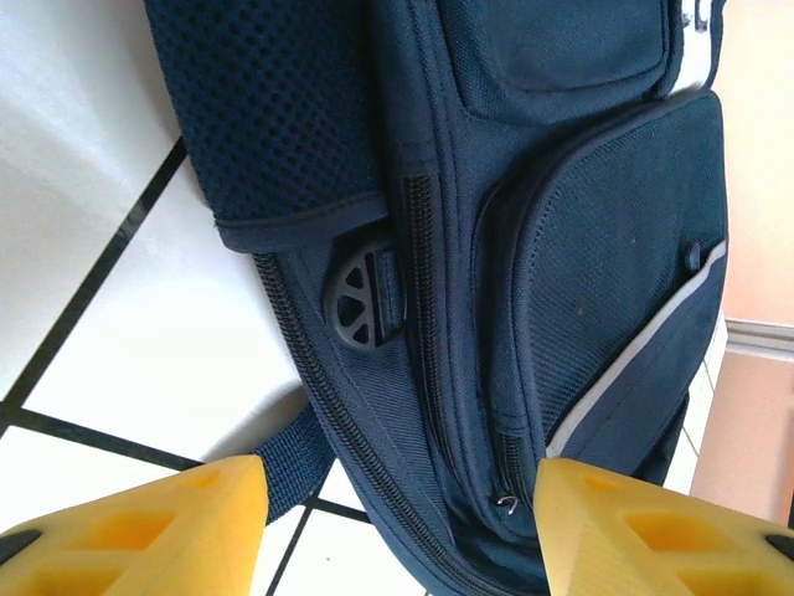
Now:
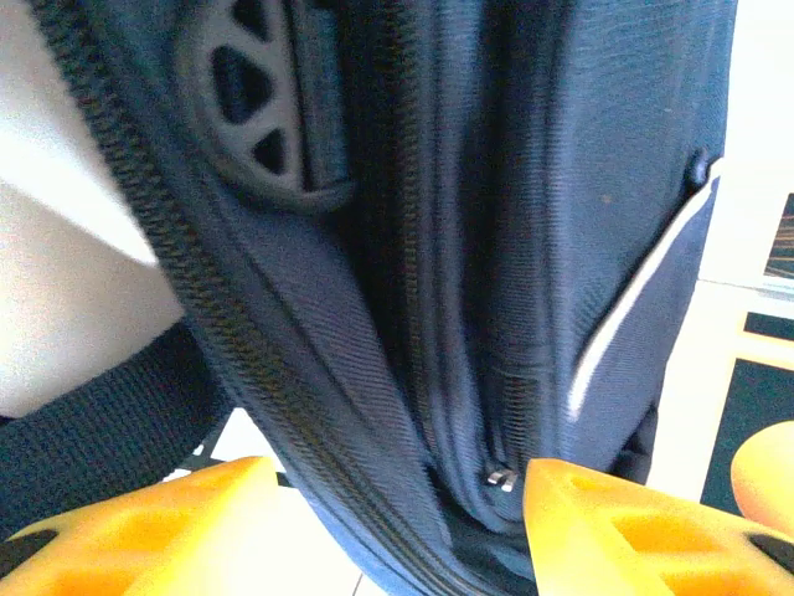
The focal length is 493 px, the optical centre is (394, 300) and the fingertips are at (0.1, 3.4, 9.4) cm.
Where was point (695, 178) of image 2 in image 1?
[689, 266]
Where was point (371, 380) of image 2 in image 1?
[412, 436]
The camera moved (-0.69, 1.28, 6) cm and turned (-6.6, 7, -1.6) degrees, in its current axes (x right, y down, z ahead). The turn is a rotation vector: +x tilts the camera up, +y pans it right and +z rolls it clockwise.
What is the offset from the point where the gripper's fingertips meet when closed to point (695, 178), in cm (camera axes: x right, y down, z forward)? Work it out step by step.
Same point in image 1: (689, 266)
Lens distortion: small
Without the rotation = (689, 266) rotated by (6.6, -7, 1.6) degrees = (617, 219)
Shift in x = 617 - 695 = -78 px
Pixels from centre = 617 - 394 = 223 px
Depth = (focal length * move right - pixels from centre * move ahead) / shift = (493 * (-0.69) - 223 * 6) / (-78) = (-340.17 - 1338) / (-78) = -1678.17 / (-78) = 21.5 cm
Right of the camera: about 13.3 cm
Down from the camera: about -5.4 cm
From the fingertips = (right, down, depth) - fingertips = (13.3, -5.4, 21.5) - (0.1, 3.4, 9.4) = (13.2, -8.8, 12.1) cm
Would closing now pinch that exact spot? no
